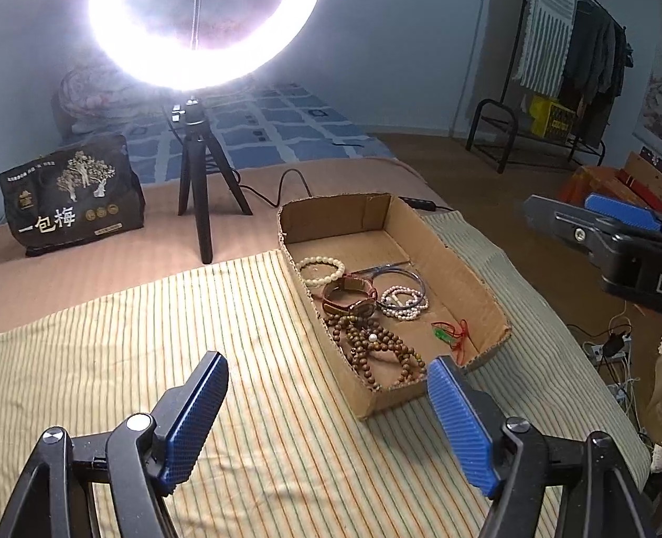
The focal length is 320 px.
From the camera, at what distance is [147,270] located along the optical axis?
365 mm

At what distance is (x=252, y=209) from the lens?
489 mm

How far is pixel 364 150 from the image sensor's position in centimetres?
73.8

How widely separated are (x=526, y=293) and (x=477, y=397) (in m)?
0.397

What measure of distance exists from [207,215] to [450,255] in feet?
0.976

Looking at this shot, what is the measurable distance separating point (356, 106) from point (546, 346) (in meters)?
1.683

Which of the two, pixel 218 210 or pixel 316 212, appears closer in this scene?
pixel 316 212

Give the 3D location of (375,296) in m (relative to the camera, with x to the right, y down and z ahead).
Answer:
(0.046, 0.028, 0.334)

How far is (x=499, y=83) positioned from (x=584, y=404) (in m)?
2.290

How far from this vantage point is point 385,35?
1.405m

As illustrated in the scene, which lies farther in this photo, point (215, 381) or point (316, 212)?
point (316, 212)

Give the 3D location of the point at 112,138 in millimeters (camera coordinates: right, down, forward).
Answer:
(-292, -177, 336)

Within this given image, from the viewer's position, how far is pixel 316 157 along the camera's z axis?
67.1 cm

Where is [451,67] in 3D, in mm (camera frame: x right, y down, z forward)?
(759, -1260, 1644)

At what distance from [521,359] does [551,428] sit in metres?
0.093

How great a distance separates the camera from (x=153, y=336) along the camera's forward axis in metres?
0.294

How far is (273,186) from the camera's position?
1.779 feet

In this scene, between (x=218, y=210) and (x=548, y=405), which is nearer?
(x=548, y=405)

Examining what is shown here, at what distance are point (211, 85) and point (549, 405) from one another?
0.513m

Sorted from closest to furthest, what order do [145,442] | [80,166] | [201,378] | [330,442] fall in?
1. [145,442]
2. [201,378]
3. [330,442]
4. [80,166]

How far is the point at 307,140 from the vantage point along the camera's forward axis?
0.759m

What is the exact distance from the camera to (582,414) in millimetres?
263

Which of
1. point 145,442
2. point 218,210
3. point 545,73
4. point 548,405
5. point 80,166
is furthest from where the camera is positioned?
point 545,73
